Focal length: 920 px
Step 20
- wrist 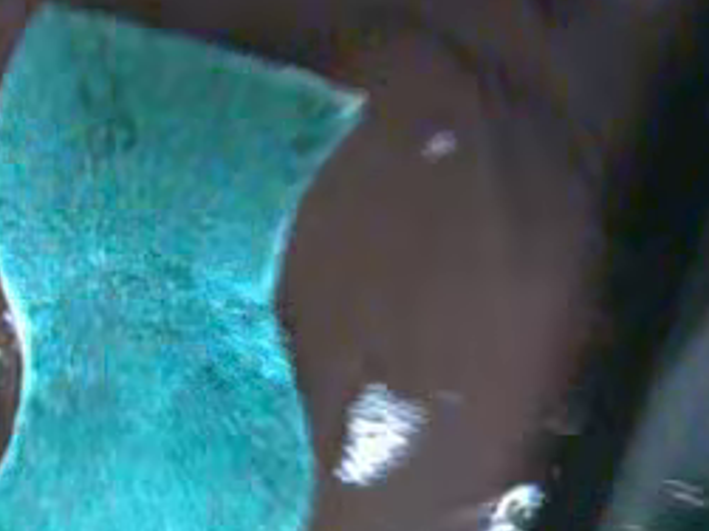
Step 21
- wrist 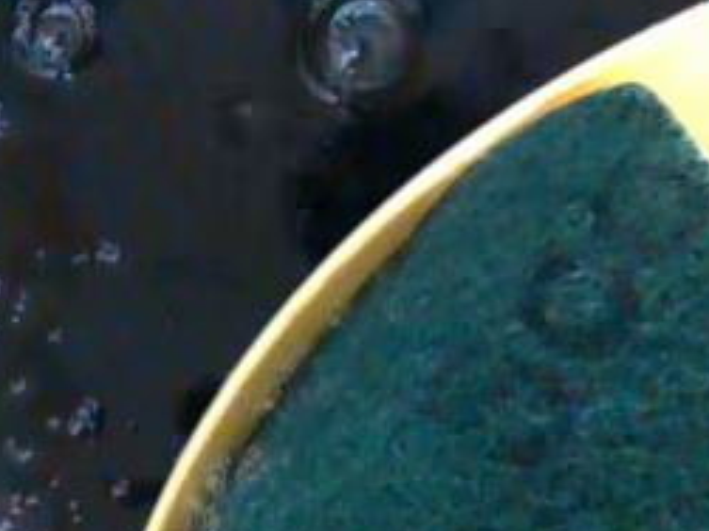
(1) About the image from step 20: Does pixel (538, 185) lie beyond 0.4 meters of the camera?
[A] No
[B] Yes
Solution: A
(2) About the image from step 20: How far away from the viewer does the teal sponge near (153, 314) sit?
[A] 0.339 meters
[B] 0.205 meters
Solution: B
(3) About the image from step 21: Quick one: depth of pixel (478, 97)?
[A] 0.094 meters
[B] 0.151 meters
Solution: A
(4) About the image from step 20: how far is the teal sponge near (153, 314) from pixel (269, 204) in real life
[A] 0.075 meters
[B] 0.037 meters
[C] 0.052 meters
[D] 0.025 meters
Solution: B
